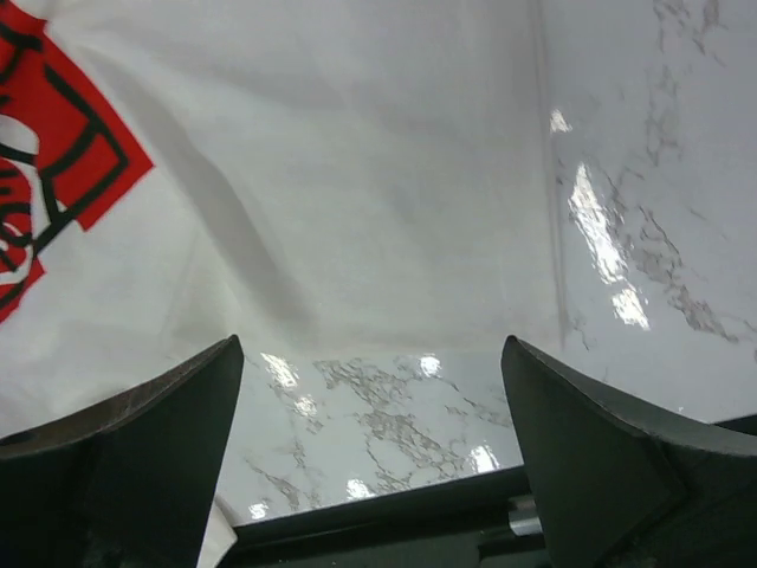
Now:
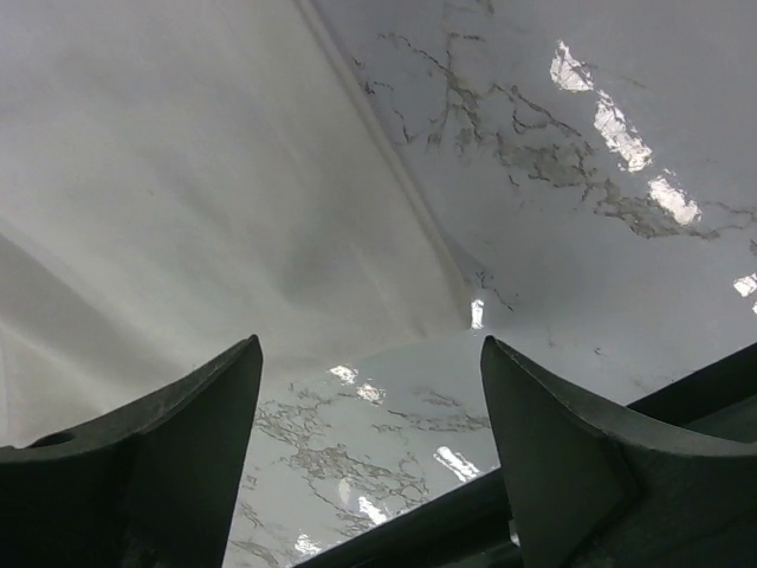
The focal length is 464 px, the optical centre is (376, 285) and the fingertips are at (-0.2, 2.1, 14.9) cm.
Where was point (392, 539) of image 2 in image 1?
[400, 507]
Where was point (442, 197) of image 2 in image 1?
[576, 261]
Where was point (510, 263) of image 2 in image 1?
[601, 318]
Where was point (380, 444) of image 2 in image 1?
[443, 422]
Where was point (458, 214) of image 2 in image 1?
[580, 276]
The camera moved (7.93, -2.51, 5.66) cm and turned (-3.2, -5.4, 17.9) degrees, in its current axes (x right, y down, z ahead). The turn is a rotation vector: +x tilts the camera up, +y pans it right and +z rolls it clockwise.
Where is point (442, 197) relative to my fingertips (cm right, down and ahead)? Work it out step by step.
Same point in image 1: (576, 261)
Lens distortion: small
Without the rotation = (576, 261) rotated by (3.2, 5.4, -17.9) degrees = (609, 163)
Shift in x = 609 − 442 = 167 px
Pixels from centre = 609 − 376 = 233 px
Depth = (focal length × move right − pixels from centre × move ahead) ÷ shift = (464 × 7.93 − 233 × 5.66) ÷ 167 = (3679.52 − 1318.78) ÷ 167 = 2360.74 ÷ 167 = 14.1 cm
Right of the camera = (x − centre x) × depth ÷ focal length = (442 − 376) × 14.1 ÷ 464 = 2.0 cm
Down from the camera = (y − centre y) × depth ÷ focal length = (197 − 285) × 14.1 ÷ 464 = -2.7 cm
From the fingertips = (right, down, depth) − fingertips = (2.0, -2.7, 14.1) − (-0.2, 2.1, 14.9) = (2.2, -4.8, -0.8) cm
Between the fingers? no
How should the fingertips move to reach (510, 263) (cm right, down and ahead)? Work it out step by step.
Same point in image 1: (601, 318)
Lens distortion: small
Without the rotation = (601, 318) rotated by (3.2, 5.4, -17.9) degrees = (653, 212)
Shift in x = 653 − 510 = 143 px
Pixels from centre = 653 − 376 = 277 px
Depth = (focal length × move right − pixels from centre × move ahead) ÷ shift = (464 × 7.93 − 277 × 5.66) ÷ 143 = (3679.52 − 1567.82) ÷ 143 = 2111.7 ÷ 143 = 14.8 cm
Right of the camera = (x − centre x) × depth ÷ focal length = (510 − 376) × 14.8 ÷ 464 = 4.3 cm
Down from the camera = (y − centre y) × depth ÷ focal length = (263 − 285) × 14.8 ÷ 464 = -0.7 cm
From the fingertips = (right, down, depth) − fingertips = (4.3, -0.7, 14.8) − (-0.2, 2.1, 14.9) = (4.5, -2.8, -0.1) cm
Between the fingers? no
